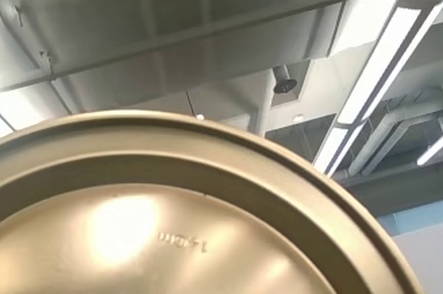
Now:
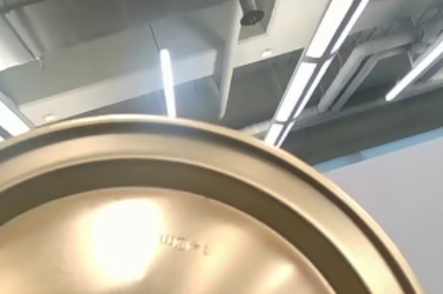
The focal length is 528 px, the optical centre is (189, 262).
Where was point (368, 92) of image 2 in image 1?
[399, 156]
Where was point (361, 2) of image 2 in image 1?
[393, 69]
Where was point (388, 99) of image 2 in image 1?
[419, 163]
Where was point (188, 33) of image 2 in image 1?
[223, 99]
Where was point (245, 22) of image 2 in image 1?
[278, 90]
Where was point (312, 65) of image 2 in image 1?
[344, 130]
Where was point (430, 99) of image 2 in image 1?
out of view
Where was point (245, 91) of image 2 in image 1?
hidden
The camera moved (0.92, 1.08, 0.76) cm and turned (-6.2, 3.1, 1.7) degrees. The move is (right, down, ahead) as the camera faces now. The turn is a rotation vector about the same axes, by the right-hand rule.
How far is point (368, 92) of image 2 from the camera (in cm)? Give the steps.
Same point in image 1: (399, 156)
Lens distortion: small
Without the rotation = (399, 156) rotated by (6.2, -3.1, -1.7) degrees = (368, 92)
Disparity in x = 368 - 368 = 0 px, too small to triangulate
Estimated depth ≈ 543.2 cm
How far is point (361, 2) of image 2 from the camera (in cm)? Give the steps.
Same point in image 1: (393, 69)
Lens distortion: too large to triangulate
Estimated depth ≈ 254.4 cm
